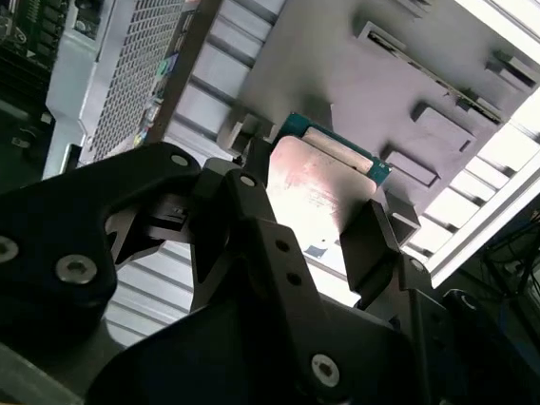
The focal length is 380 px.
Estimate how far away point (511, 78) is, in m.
0.293
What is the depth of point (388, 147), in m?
0.355
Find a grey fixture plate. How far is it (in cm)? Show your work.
Location: (312, 60)
Edges: (282, 12), (488, 138)
Apparent span = √((488 − 282)² + (138 − 12)²) = 241 px
True span ≈ 21.4 cm
Distance = focal length × true span ÷ apparent span = 380 × 21.4 ÷ 241 = 33.7 cm
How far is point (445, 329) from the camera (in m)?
0.092
